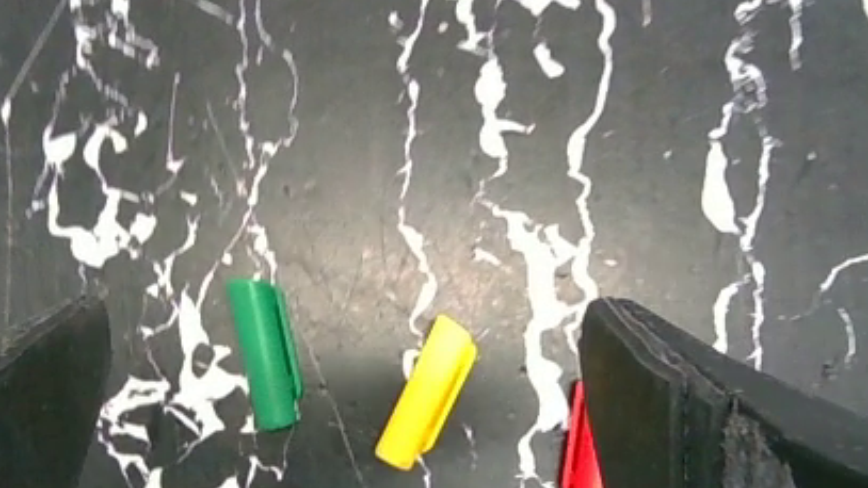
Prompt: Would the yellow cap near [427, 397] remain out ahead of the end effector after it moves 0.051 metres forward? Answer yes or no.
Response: no

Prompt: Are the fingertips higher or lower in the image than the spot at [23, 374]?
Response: higher

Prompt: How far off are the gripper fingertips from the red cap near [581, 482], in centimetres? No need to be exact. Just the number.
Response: 11

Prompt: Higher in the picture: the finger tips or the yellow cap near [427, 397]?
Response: the finger tips

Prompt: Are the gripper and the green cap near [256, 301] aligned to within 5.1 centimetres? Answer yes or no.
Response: no

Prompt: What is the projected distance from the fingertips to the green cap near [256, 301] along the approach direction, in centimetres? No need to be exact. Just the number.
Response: 5

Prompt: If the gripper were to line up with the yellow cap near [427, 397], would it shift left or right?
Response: right

